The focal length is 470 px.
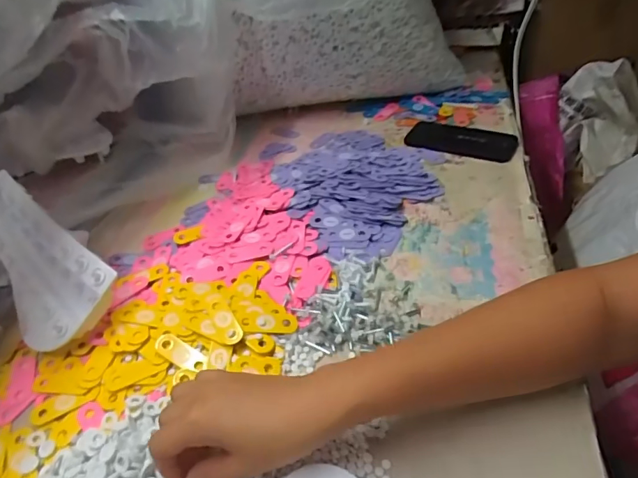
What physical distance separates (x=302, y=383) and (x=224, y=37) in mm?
634

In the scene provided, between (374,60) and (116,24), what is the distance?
46.8 cm

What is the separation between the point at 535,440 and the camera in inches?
15.38

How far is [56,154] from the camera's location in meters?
0.733

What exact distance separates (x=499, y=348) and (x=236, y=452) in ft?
0.699

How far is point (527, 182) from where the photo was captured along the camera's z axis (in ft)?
2.242

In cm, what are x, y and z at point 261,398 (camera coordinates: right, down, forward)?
(-4.3, 11.7, 34.2)

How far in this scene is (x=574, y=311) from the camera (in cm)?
37.7

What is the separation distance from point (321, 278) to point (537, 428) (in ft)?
0.824

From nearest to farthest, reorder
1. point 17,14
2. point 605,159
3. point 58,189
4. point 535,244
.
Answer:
point 17,14 < point 535,244 < point 58,189 < point 605,159

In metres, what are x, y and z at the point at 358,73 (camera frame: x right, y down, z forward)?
(0.070, -0.303, 0.866)

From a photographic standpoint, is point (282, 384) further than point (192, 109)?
No

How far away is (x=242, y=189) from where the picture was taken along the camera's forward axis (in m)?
0.702

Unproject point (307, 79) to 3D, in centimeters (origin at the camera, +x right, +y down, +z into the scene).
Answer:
(-2.1, -27.9, 82.1)

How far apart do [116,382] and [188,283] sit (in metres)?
0.134

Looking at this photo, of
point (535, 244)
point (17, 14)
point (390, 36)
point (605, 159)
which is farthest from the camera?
point (605, 159)

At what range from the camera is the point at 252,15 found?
2.318 feet

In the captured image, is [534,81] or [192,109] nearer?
[192,109]

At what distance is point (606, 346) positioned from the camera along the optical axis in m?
0.380

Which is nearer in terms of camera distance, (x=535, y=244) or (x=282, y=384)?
(x=282, y=384)

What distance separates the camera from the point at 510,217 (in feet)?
2.053

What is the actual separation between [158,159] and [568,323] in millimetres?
671

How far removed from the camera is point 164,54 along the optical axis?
0.581m
